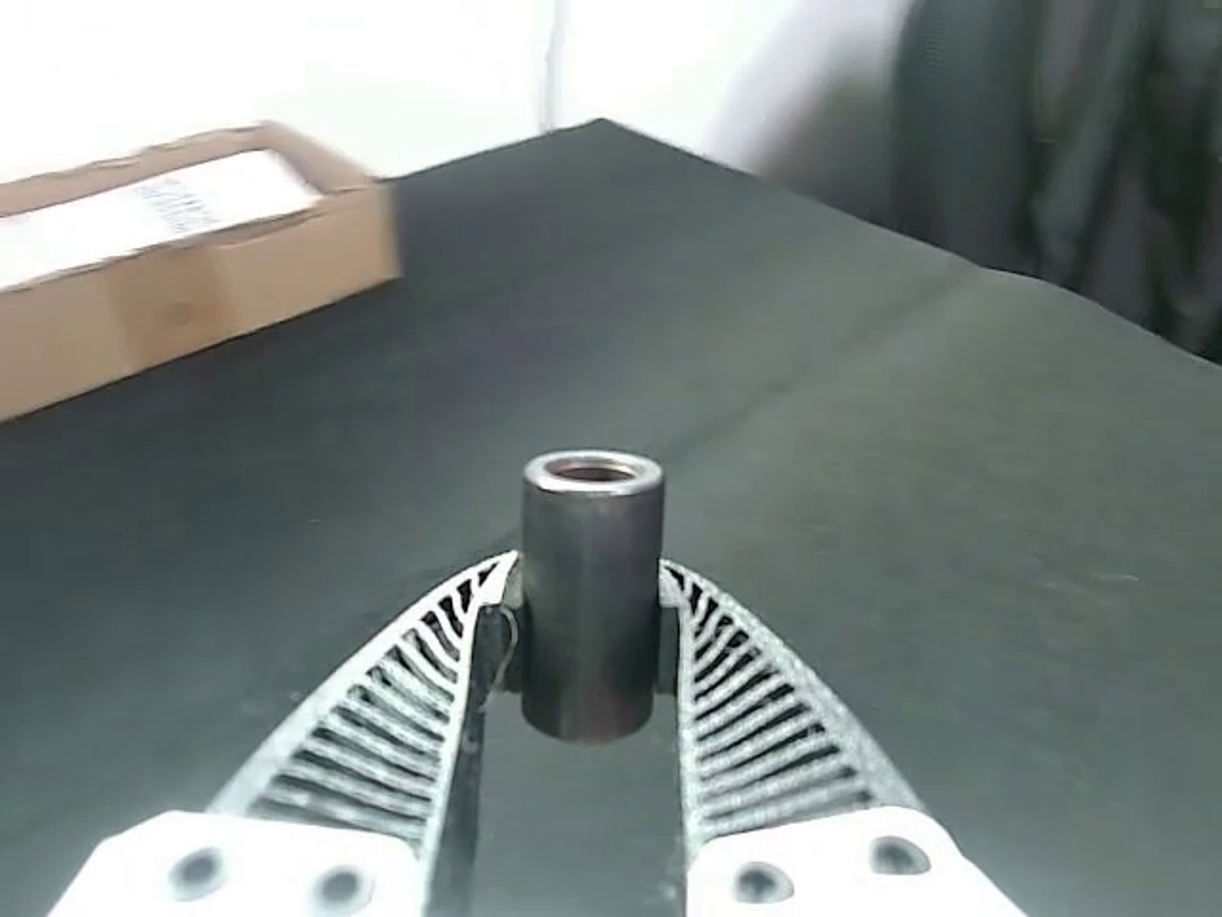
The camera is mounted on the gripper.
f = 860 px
width of the held sleeve at (592, 574): 0.019 metres
the held sleeve at (592, 574) real-world length: 0.043 metres
sensor-to-table at (917, 497) distance: 0.317 metres
